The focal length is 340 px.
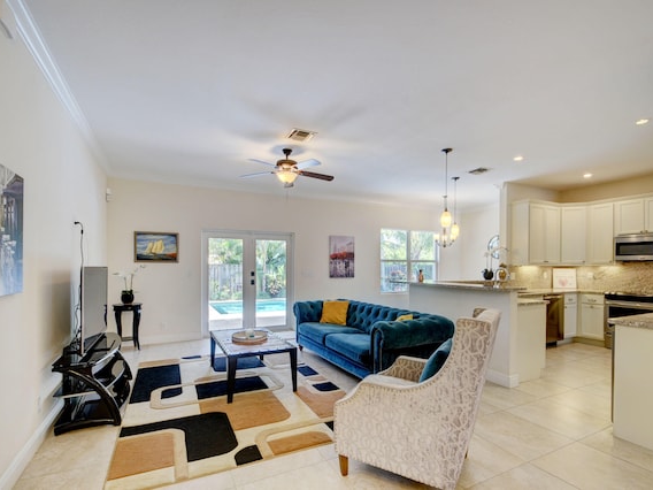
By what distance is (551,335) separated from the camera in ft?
18.3

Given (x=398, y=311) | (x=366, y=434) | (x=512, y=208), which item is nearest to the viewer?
(x=366, y=434)

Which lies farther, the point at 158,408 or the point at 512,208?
the point at 512,208

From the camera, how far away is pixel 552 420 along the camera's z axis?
2937 mm

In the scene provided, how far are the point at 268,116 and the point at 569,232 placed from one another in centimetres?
574

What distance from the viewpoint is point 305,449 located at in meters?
2.48

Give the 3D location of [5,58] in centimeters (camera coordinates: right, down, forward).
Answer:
(-184, -107, 196)

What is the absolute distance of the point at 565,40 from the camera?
2.19m

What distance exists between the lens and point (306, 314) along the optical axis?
521 cm

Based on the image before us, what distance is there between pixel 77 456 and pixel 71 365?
657 millimetres

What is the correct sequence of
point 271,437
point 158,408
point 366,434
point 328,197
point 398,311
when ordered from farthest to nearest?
point 328,197
point 398,311
point 158,408
point 271,437
point 366,434

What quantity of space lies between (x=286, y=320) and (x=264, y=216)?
2.10 meters

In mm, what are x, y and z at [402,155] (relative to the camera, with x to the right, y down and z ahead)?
(1033, -1199, 4606)

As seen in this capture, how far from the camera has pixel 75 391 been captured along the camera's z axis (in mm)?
2805

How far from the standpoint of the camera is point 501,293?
3799mm

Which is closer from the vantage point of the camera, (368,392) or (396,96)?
(368,392)

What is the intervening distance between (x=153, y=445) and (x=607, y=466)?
10.4ft

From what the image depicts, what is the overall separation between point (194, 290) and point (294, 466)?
171 inches

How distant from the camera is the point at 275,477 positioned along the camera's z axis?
214 centimetres

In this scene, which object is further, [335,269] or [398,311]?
[335,269]

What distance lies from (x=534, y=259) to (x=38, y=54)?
6777 mm

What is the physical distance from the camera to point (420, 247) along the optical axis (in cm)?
846

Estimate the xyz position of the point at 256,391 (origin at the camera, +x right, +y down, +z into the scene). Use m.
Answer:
(-0.72, 1.53, 3.57)
